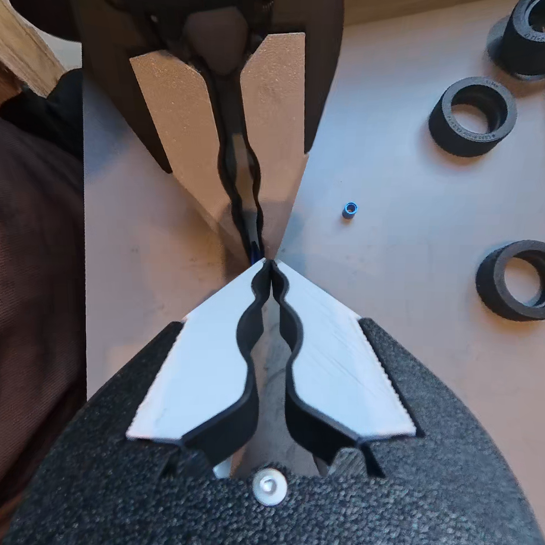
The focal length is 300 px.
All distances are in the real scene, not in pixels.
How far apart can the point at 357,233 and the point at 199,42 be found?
0.119m

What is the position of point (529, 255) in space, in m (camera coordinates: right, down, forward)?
(0.143, -0.008, 0.168)

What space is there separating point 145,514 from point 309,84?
0.461 feet

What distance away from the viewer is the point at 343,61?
0.687 feet

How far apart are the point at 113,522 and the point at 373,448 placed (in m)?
0.048

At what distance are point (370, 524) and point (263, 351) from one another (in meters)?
0.126

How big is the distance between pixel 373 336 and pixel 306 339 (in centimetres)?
2.1

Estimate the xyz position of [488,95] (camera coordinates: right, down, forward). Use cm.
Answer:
(12.7, -10.3, 18.6)

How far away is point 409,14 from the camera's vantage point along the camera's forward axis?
21.6 cm

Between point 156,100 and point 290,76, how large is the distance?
0.053 metres

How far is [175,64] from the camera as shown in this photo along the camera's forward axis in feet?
0.386

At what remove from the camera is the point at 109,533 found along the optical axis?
4.3cm

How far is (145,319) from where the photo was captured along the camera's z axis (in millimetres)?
174

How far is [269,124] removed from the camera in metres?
0.130

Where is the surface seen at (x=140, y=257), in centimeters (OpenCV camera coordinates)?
(-8.0, -0.8, 18.3)

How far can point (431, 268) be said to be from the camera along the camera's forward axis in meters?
0.176

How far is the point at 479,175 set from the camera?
18.8 centimetres

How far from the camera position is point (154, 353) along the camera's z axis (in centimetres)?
8.2
